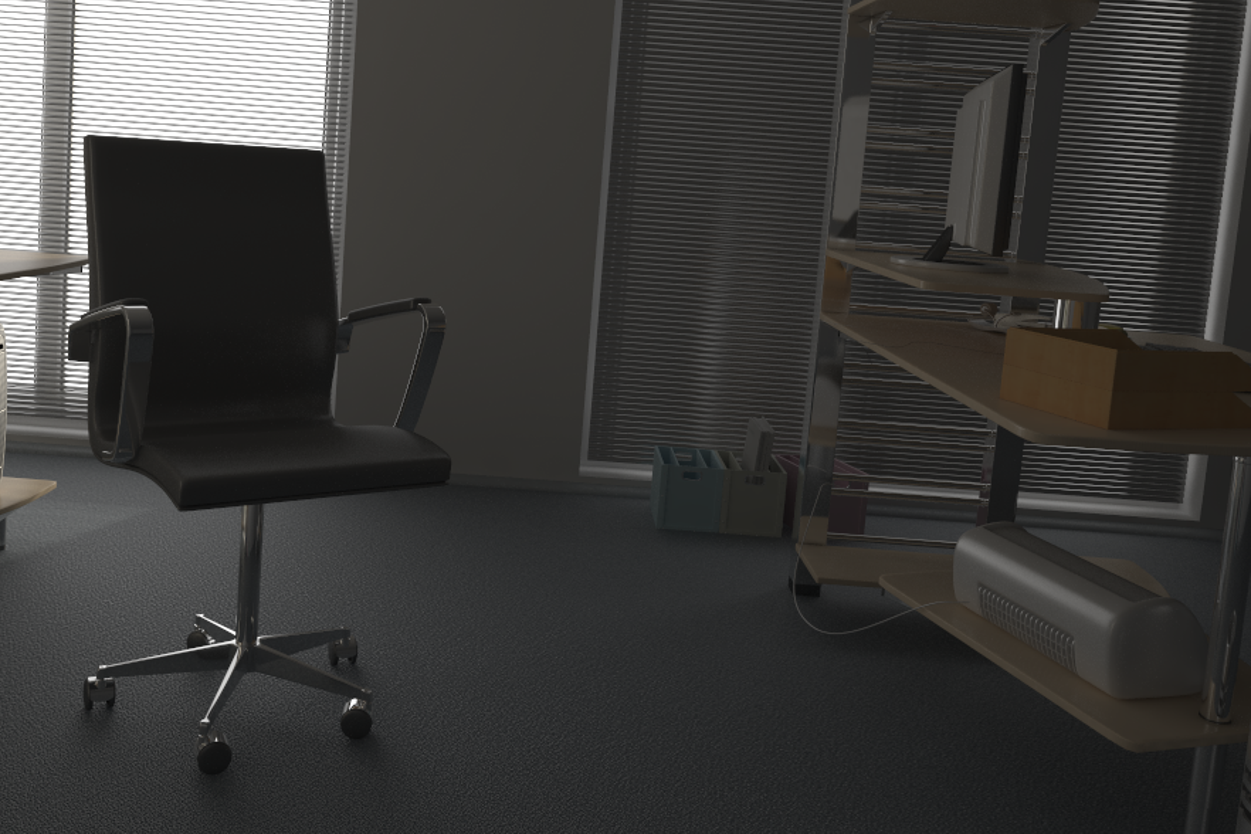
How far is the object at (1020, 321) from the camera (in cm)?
301.5
